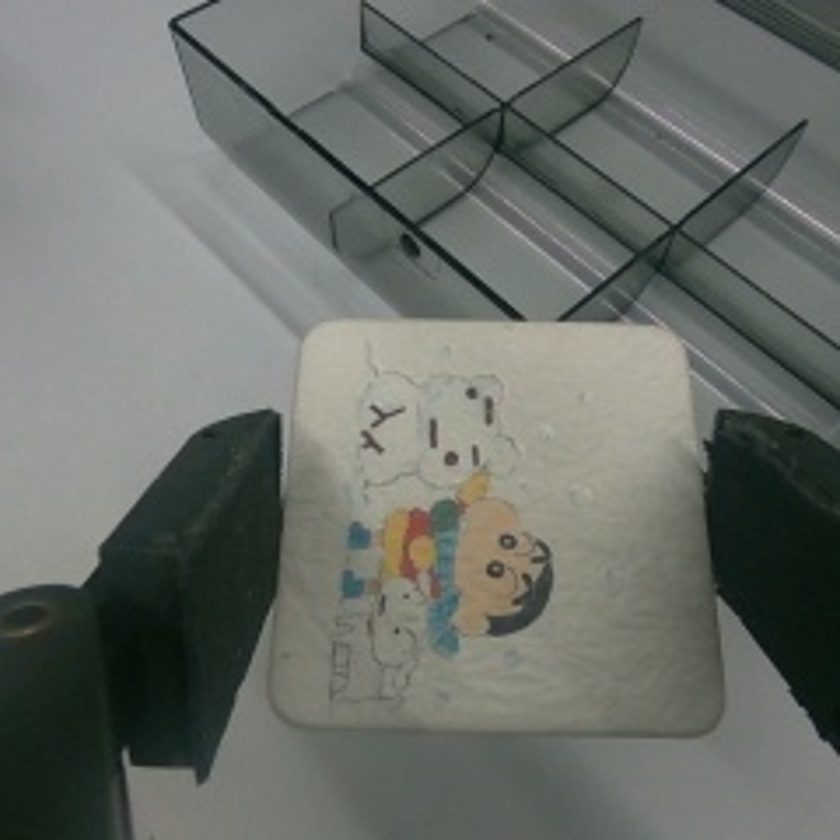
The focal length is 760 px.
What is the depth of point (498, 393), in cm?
9.5
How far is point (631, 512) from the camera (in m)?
0.090
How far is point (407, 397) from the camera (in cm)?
9.5
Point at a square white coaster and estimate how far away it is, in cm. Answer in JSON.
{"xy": [495, 600], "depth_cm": 8.6}
